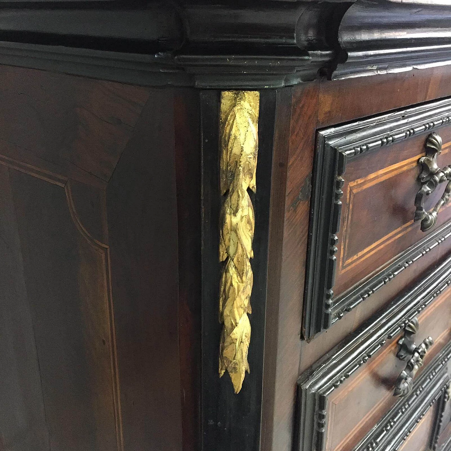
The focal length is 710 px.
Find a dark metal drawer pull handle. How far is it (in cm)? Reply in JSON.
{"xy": [413, 360], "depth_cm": 95.9}
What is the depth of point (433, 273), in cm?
98.4
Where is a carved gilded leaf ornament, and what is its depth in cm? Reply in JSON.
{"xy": [237, 228], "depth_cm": 63.0}
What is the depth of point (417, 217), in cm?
85.1
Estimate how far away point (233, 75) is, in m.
0.591
